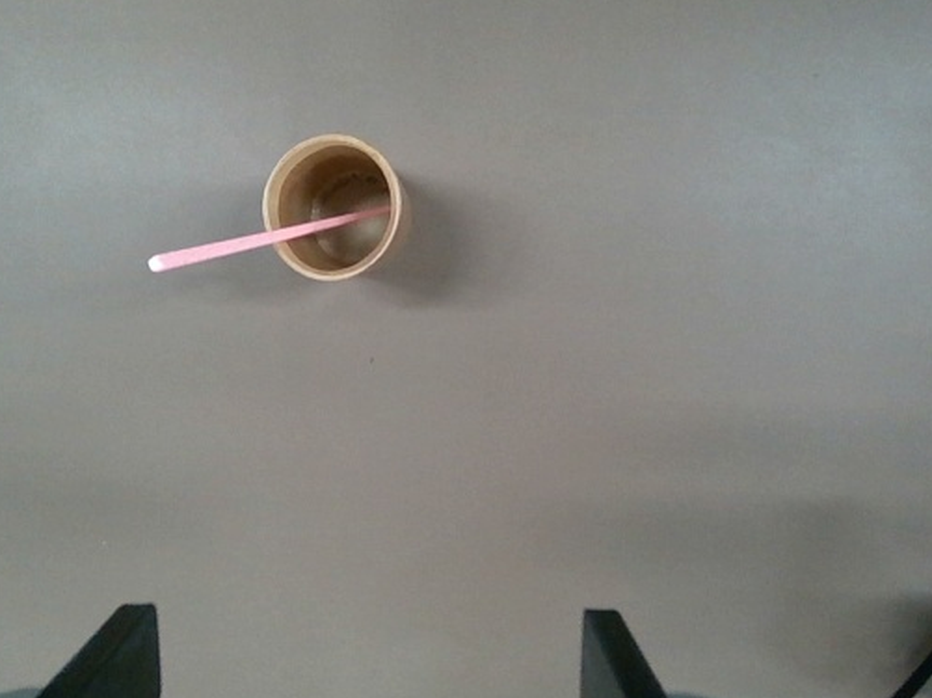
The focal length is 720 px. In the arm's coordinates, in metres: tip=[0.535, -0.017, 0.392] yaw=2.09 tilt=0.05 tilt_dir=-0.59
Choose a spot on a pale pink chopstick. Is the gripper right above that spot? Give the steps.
Pale pink chopstick: pixel (199, 254)
Where the gripper would land: (427, 372)
Error right in the picture ≈ -0.112 m
Error up in the picture ≈ 0.088 m
Picture right, in the arm's axes = (cos(yaw), sin(yaw)) = (cos(2.09), sin(2.09)) = (-0.496, 0.868)
Picture up, in the arm's axes = (-sin(yaw), cos(yaw)) = (-0.868, -0.496)
Move = error right * picture right + error up * picture up = -0.112 * (-0.496, 0.868) + 0.088 * (-0.868, -0.496) = (-0.021, -0.141) m
Target = tip + move = (0.535, -0.017) + (-0.021, -0.141) = (0.514, -0.158) m
Distance to move = sqrt((-0.021)^2 + (-0.141)^2) = 0.143 m
Lined up (within 0.02 m)? 0.143 >= 0.02, so no
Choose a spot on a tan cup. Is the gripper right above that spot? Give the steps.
Tan cup: pixel (332, 175)
Where the gripper would land: (427, 372)
Error right in the picture ≈ -0.060 m
Error up in the picture ≈ 0.141 m
Picture right, in the arm's axes = (cos(yaw), sin(yaw)) = (cos(2.09), sin(2.09)) = (-0.496, 0.868)
Picture up, in the arm's axes = (-sin(yaw), cos(yaw)) = (-0.868, -0.496)
Move = error right * picture right + error up * picture up = -0.060 * (-0.496, 0.868) + 0.141 * (-0.868, -0.496) = (-0.093, -0.122) m
Target = tip + move = (0.535, -0.017) + (-0.093, -0.122) = (0.442, -0.139) m
Distance to move = sqrt((-0.093)^2 + (-0.122)^2) = 0.153 m
Lined up (within 0.02 m)? 0.153 >= 0.02, so no
